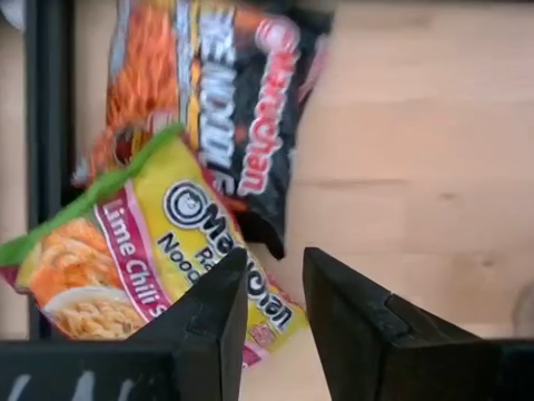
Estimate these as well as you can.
[request] Is the lime-chili packet at x=107, y=263 still farther away than 4 centimeters along the line the tool tip is pointing? Reply YES or NO.
[reply] YES
[request] how much to nudge the hand left or right for the lime-chili packet at x=107, y=263
(in centimeters) Round it.
[reply] 7 centimeters left
